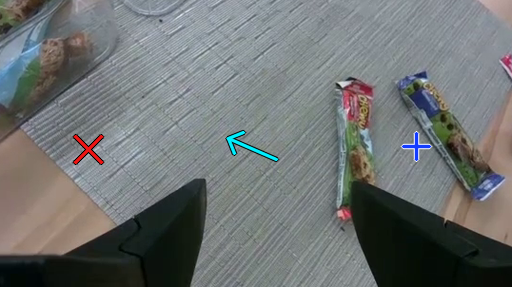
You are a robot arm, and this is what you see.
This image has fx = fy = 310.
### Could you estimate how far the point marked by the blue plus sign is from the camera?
About 12.7 in from the camera.

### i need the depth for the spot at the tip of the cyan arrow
About 11.2 in.

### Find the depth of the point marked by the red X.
It's 10.1 in away.

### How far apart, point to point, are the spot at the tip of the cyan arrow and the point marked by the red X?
I'd say 4.6 in.

